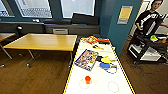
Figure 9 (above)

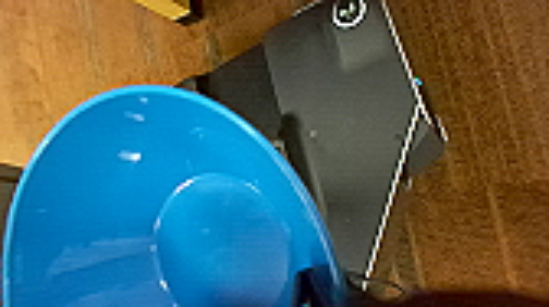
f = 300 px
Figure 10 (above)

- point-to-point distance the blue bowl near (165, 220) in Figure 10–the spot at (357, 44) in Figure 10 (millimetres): 428
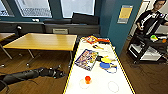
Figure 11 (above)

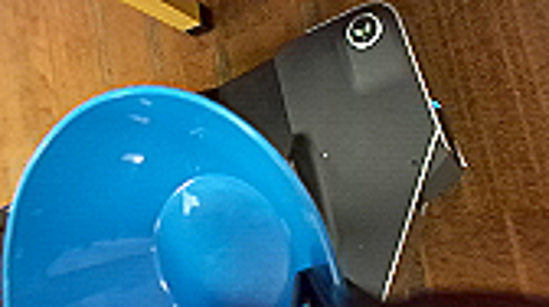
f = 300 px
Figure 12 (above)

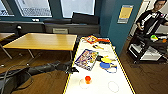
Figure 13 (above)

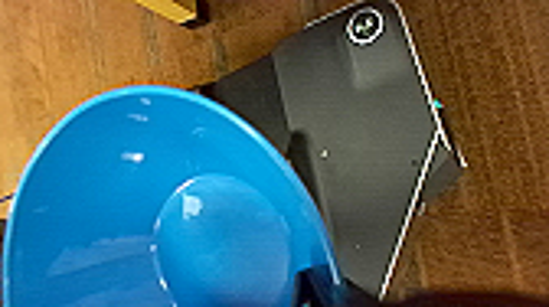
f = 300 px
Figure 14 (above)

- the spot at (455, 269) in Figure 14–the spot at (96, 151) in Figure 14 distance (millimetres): 761
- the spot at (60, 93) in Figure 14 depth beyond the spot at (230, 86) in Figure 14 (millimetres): 739
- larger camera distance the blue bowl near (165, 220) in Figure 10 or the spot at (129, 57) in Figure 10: spot at (129, 57) in Figure 10
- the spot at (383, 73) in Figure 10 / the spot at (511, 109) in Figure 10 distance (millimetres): 355
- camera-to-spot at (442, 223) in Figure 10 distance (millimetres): 688
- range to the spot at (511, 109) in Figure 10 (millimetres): 616
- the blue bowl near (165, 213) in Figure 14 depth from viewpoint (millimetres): 187
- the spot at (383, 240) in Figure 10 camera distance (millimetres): 463
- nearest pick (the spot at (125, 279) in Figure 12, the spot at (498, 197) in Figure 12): spot at (125, 279) in Figure 12
